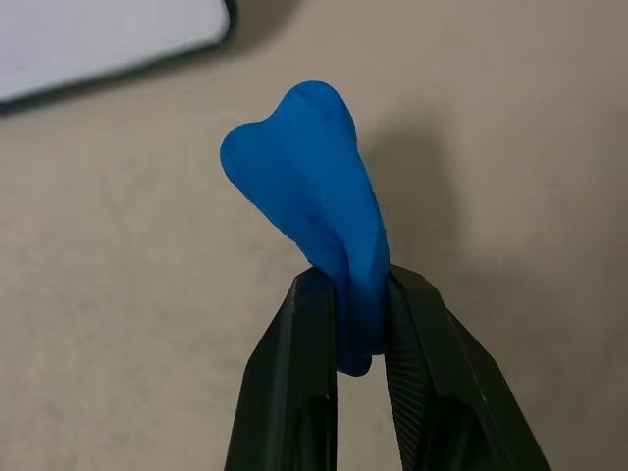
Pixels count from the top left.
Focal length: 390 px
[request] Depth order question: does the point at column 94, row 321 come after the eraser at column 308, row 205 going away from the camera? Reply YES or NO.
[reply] YES
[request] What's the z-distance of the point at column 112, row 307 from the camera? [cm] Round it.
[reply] Roughly 16cm
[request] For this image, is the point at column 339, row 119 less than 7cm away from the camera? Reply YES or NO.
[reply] NO
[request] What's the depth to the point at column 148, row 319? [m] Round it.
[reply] Roughly 0.16m
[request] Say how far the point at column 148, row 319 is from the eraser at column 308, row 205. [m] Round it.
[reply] Roughly 0.10m
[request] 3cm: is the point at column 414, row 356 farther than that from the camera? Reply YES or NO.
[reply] YES
